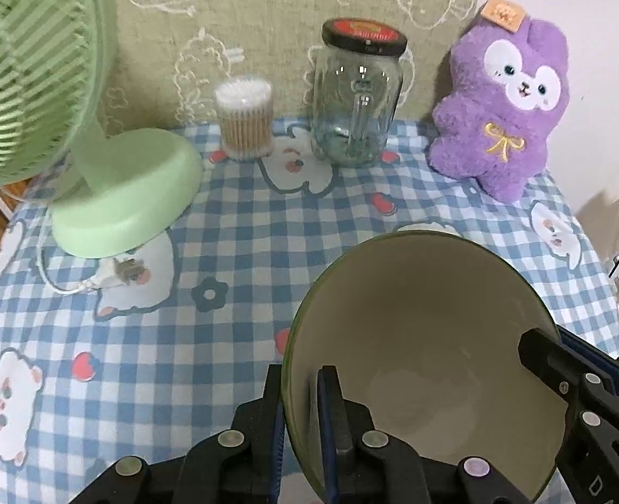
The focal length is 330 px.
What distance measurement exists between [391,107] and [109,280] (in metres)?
0.283

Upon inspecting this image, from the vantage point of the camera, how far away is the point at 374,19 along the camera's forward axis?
27.8 cm

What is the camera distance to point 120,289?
0.777 ft

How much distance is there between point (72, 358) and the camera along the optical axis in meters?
0.200

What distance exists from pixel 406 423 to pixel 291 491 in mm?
95

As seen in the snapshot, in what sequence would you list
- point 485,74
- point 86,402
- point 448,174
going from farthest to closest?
point 448,174, point 485,74, point 86,402

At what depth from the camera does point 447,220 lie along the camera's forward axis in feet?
0.982

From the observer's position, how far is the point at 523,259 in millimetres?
283

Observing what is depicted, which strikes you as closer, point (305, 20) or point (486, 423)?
point (486, 423)

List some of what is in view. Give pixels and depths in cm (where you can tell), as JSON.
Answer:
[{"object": "purple plush toy", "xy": [506, 105], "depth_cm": 25.8}, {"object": "glass jar", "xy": [358, 94]}, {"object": "bowl", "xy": [420, 322], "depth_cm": 14.7}, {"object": "blue checked tablecloth", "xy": [188, 343], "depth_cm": 21.8}, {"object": "cotton swab tub", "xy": [244, 119], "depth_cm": 28.8}]

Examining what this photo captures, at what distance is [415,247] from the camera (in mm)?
142

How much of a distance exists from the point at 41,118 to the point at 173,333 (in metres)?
0.171

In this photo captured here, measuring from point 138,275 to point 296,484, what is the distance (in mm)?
198

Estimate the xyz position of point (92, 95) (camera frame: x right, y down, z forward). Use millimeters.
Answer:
(-114, -88, 137)

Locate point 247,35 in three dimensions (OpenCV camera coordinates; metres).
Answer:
(-0.060, -0.224, 0.284)

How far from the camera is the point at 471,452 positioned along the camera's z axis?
118mm

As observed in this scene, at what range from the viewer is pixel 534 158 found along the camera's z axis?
0.282 metres

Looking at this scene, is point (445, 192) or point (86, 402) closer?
point (86, 402)
